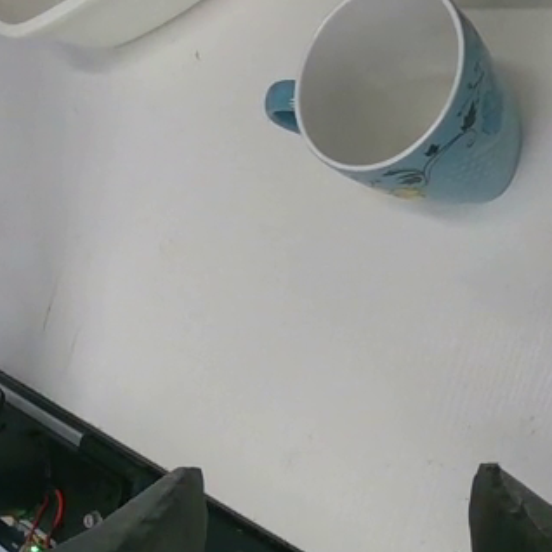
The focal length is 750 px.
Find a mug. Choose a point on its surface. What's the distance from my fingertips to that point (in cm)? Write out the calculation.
Where the fingertips would meet: pixel (338, 478), depth ≈ 14.9 cm
Mug: pixel (396, 103), depth ≈ 37.7 cm
Forward = object depth - fingertip depth = 37.7 - 14.9 = 22.8 cm
Right of the fingertips ≈ 2.7 cm
Down from the fingertips ≈ -16.2 cm
Distance = sqrt(forward^2 + right^2 + down^2) = sqrt(22.8^2 + 2.7^2 + (-16.2)^2) = 28.1 cm
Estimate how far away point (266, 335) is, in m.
0.463
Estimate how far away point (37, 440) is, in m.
0.567
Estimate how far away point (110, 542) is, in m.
0.100
